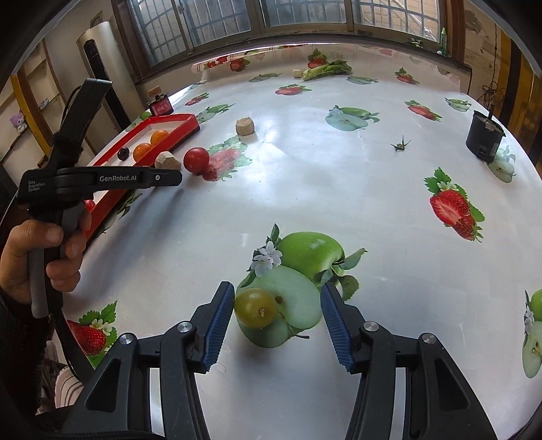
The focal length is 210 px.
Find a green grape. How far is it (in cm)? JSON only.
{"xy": [256, 307], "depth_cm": 11.3}
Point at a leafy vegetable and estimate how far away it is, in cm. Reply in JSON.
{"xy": [327, 69], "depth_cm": 39.5}
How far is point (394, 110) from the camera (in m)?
0.268
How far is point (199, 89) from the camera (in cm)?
52.7
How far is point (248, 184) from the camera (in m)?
0.202
